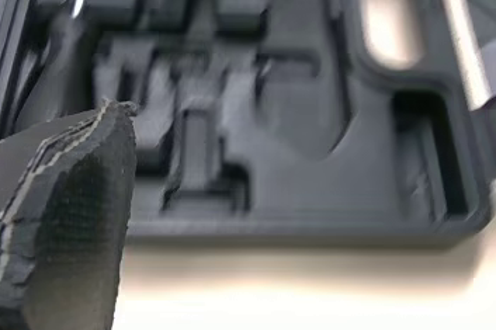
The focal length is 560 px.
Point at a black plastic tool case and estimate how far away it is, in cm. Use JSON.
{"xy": [276, 134], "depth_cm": 23.1}
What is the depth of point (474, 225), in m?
0.209
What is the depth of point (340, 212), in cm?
21.1
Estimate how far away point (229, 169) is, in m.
0.219
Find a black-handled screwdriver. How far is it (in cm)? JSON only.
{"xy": [61, 91], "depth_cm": 21.9}
